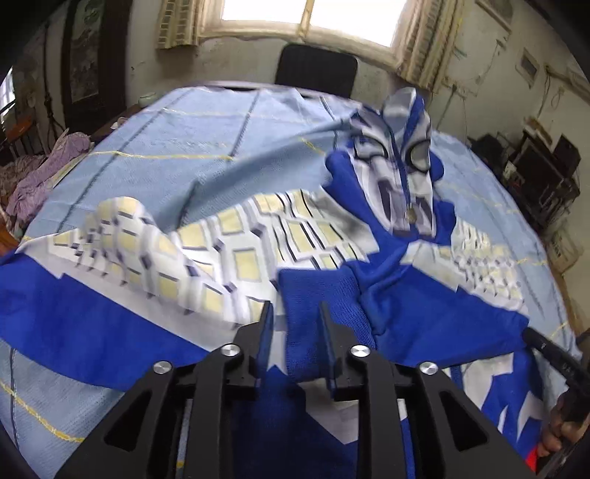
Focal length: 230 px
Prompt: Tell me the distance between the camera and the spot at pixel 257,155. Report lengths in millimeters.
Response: Estimated at 220 millimetres.

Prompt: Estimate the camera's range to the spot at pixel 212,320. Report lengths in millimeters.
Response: It's 116 millimetres away.

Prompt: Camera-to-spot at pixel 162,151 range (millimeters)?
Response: Looks like 228 millimetres.

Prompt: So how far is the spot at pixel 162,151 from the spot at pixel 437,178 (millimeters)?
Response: Looks like 393 millimetres.

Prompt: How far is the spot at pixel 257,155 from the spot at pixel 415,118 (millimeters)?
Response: roughly 200 millimetres

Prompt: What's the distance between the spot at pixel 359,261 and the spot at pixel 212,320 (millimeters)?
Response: 111 millimetres

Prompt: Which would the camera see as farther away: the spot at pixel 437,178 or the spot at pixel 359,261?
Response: Probably the spot at pixel 437,178.

